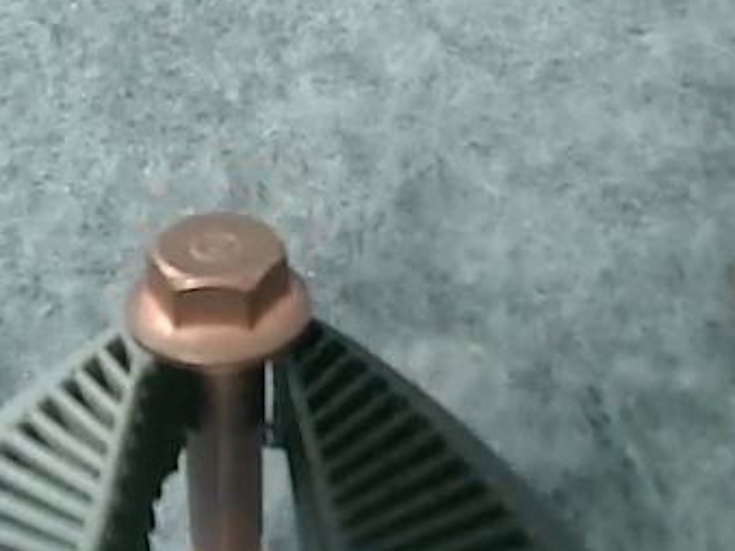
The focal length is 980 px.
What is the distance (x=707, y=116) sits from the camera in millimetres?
176

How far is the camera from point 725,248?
167 mm

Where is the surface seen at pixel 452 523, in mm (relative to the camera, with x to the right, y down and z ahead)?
(7, 22, 90)

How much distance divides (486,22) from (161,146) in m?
0.065

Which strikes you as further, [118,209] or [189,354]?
[118,209]

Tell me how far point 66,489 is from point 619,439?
9.5 cm

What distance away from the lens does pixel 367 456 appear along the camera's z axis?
3.82 inches

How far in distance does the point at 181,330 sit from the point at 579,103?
3.90 inches

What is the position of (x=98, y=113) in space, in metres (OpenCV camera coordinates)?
(-0.050, -0.030, 0.179)

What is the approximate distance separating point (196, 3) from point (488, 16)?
2.23 inches

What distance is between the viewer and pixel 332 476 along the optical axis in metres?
0.095

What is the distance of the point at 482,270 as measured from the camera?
0.548 ft

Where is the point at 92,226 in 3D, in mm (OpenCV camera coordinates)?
(-49, -9, 171)

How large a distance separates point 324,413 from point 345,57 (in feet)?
0.317

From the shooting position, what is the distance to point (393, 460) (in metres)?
0.096

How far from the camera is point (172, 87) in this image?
0.180 meters

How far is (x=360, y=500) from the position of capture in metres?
0.092

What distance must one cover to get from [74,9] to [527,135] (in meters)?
0.091

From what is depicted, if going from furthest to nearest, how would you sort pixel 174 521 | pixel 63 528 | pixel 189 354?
pixel 174 521
pixel 189 354
pixel 63 528

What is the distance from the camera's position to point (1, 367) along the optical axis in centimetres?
16.3

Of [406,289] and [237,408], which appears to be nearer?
[237,408]

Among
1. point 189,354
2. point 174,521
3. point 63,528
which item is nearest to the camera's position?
point 63,528

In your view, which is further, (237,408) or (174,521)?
(174,521)
